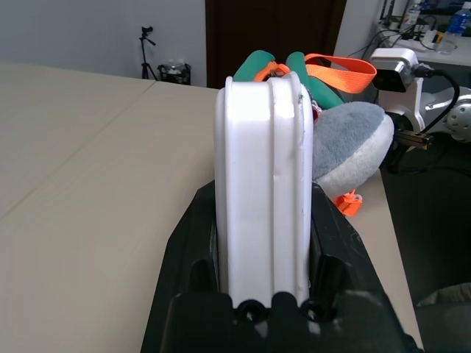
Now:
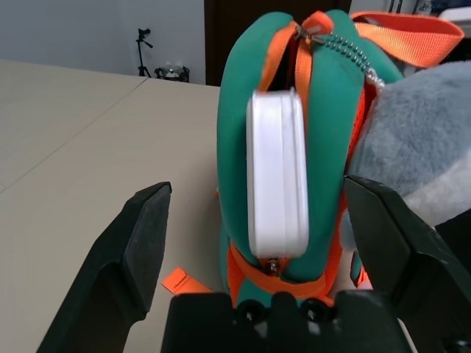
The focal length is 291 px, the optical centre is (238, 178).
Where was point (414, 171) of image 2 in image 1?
[327, 162]
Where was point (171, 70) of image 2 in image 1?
[173, 67]
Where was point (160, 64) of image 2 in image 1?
[163, 61]
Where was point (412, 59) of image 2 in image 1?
[344, 89]
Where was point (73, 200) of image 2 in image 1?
[105, 187]
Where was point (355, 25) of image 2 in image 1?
[306, 67]
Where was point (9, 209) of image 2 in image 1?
[57, 194]
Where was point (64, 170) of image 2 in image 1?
[94, 164]
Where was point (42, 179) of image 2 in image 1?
[78, 171]
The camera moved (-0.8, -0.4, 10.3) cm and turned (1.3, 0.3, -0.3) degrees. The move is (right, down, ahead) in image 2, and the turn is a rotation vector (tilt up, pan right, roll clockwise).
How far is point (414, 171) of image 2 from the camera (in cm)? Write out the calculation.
Match in image 1: (327, 162)
Lens distortion: small
Without the rotation = (327, 162) rotated by (-1.3, -0.3, 0.3) degrees = (325, 169)
Shift in x = 325 − 414 = -89 px
Pixels from centre = 325 − 238 = 87 px
Depth = (focal length × move right − pixels from centre × move ahead) ÷ shift = (291 × (-0.8) − 87 × 10.3) ÷ (-89) = (-232.8 − 896.1) ÷ (-89) = -1128.9 ÷ (-89) = 12.7 cm
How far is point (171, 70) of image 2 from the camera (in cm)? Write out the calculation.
Match in image 1: (173, 67)
Lens distortion: small
Without the rotation = (173, 67) rotated by (-1.3, -0.3, 0.3) degrees = (173, 74)
Shift in y = 74 − 70 = 4 px, too small to triangulate
Depth by eye ≈ 262.8 cm
